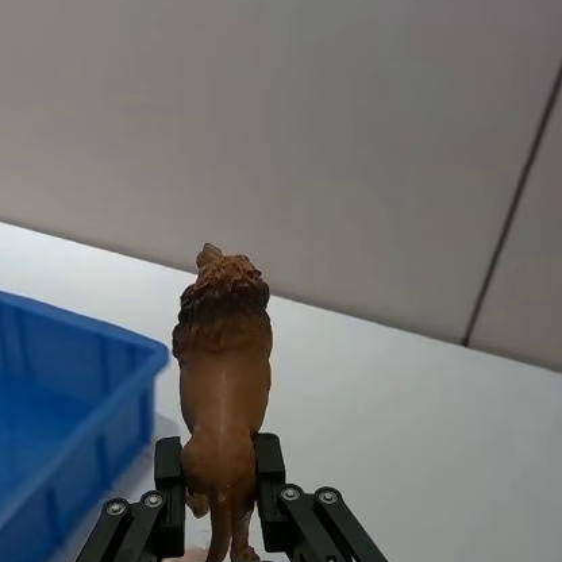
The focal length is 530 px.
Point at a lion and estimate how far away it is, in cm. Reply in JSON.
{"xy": [222, 358], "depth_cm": 16.5}
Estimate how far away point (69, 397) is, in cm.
40.5
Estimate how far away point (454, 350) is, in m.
0.492
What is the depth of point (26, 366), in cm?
41.2
